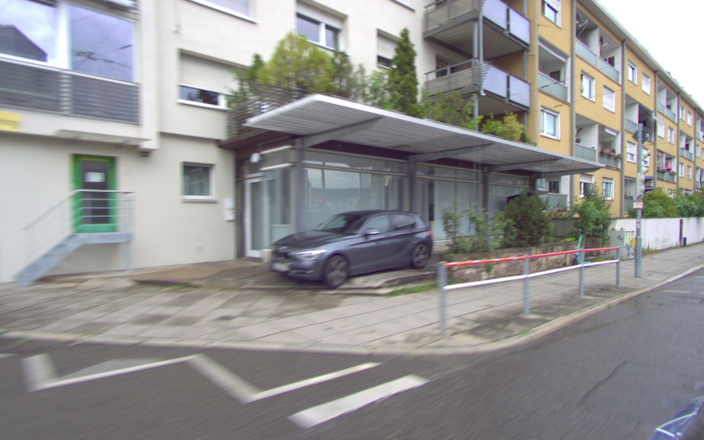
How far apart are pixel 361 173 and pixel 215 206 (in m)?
4.34

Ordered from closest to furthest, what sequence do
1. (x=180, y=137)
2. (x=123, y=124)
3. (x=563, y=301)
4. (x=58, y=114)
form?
(x=563, y=301) < (x=58, y=114) < (x=123, y=124) < (x=180, y=137)

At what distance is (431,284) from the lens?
28.7 ft

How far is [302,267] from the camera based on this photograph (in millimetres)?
7795

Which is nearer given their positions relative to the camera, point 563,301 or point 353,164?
point 563,301

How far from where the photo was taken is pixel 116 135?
9763 mm

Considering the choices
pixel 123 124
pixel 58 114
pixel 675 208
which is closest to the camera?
pixel 58 114

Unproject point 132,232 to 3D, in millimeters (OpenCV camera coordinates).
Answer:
(-5190, 293, 9594)

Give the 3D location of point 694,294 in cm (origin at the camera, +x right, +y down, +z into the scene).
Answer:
(768, 160, 954)

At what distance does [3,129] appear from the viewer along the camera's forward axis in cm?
830

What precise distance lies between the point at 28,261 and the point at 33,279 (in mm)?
931

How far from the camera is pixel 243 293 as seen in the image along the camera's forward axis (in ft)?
25.8

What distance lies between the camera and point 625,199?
2883 cm

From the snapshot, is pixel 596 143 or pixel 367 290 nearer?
pixel 367 290

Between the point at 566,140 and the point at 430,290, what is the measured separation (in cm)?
1768

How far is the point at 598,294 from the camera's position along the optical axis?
29.0ft

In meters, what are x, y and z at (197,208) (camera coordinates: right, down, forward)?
(-4.34, -0.32, 11.48)

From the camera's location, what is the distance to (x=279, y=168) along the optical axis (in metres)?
11.3

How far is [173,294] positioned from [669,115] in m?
45.1

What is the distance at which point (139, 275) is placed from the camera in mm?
8987

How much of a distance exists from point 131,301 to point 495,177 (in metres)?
14.4

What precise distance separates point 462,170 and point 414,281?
794 centimetres

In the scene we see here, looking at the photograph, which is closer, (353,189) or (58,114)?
(58,114)
